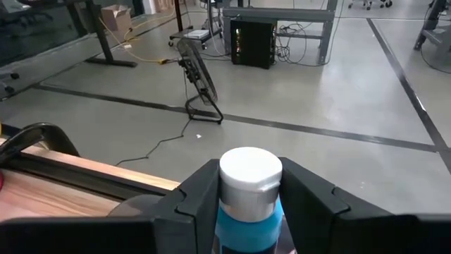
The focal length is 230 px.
The white cap at (249, 165): how wide? Answer in inches. Roughly is fine.
=> 1 in
Please report the distance between the lens and the blue-capped bottle. Answer in inches. Roughly is fine.
=> 4 in
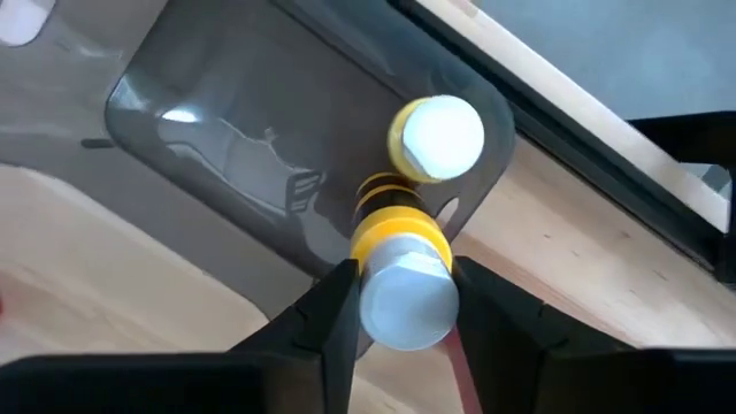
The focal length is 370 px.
Please report the distance between the lens and the white cap at (443, 127). Answer in inches. Roughly is fine.
=> 5 in
